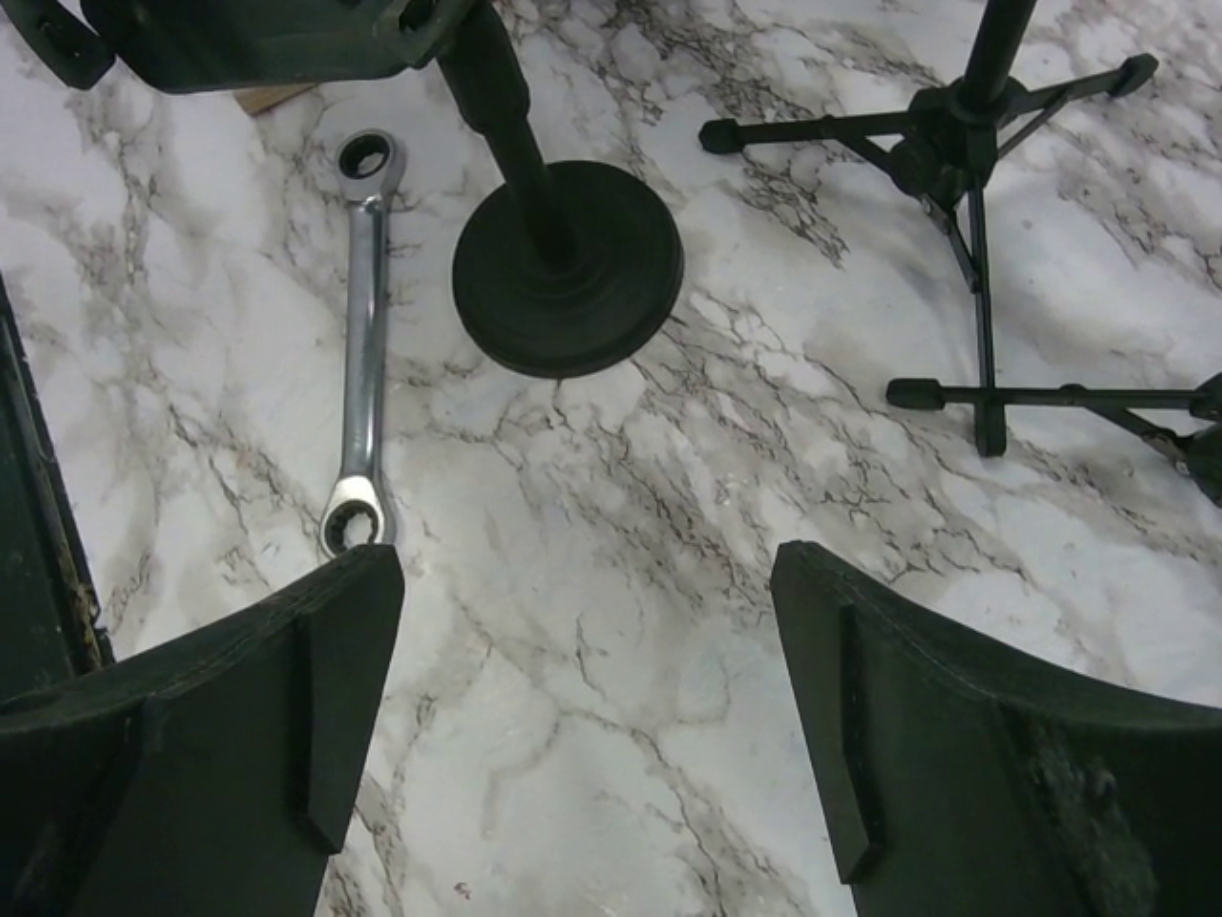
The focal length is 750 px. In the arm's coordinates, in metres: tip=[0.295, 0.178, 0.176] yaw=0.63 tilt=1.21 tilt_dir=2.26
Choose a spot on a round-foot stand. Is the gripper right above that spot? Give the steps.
Round-foot stand: at (554, 323)
Where the gripper would land: (666, 644)
Offset right in the image: about -0.045 m
Offset up in the image: about 0.140 m
Image right, in the arm's axes = (cos(yaw), sin(yaw)) = (cos(0.63), sin(0.63)) = (0.808, 0.589)
Image up, in the arm's axes = (-sin(yaw), cos(yaw)) = (-0.589, 0.808)
Move = offset right * image right + offset up * image up = -0.045 * (0.808, 0.589) + 0.140 * (-0.589, 0.808) = (-0.119, 0.087) m
Target = tip + move = (0.295, 0.178) + (-0.119, 0.087) = (0.176, 0.265) m
Length of the move = sqrt((-0.119)^2 + 0.087^2) = 0.147 m
Lined up (within 0.02 m)? 0.147 >= 0.02, so no
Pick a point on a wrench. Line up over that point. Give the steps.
Wrench: at (371, 161)
Where the gripper would land: (666, 644)
Offset right in the image: about -0.151 m
Offset up in the image: about 0.258 m
Image right, in the arm's axes = (cos(yaw), sin(yaw)) = (cos(0.63), sin(0.63)) = (0.808, 0.589)
Image up, in the arm's axes = (-sin(yaw), cos(yaw)) = (-0.589, 0.808)
Move = offset right * image right + offset up * image up = -0.151 * (0.808, 0.589) + 0.258 * (-0.589, 0.808) = (-0.274, 0.120) m
Target = tip + move = (0.295, 0.178) + (-0.274, 0.120) = (0.021, 0.298) m
Length of the move = sqrt((-0.274)^2 + 0.120^2) = 0.299 m
Lined up before the move (within 0.02 m)? 0.299 >= 0.02, so no
